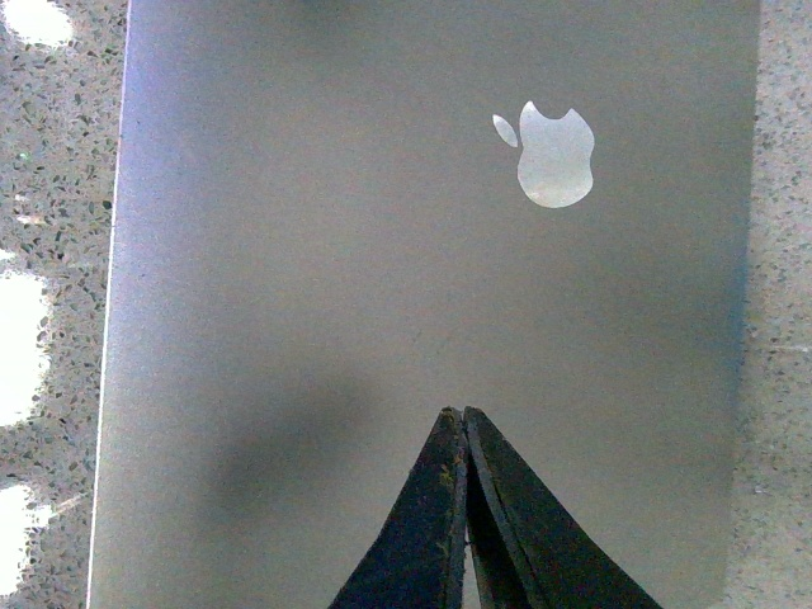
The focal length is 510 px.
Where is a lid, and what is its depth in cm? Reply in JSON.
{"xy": [382, 254], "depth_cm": 15.7}
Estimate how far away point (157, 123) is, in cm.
15.3
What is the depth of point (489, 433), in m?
0.09
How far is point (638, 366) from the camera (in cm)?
19.2
